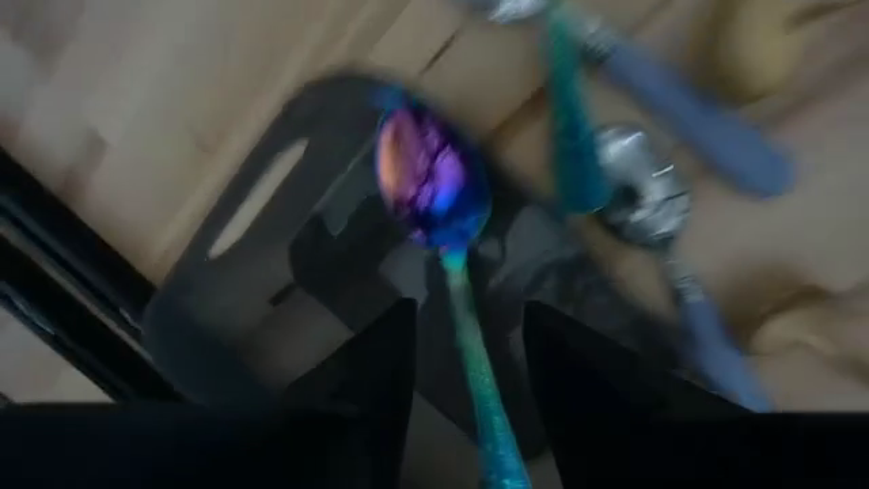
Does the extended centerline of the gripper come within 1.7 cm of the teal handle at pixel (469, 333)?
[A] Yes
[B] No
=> B
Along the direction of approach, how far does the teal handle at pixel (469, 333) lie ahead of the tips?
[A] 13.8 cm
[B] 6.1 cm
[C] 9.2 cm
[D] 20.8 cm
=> B
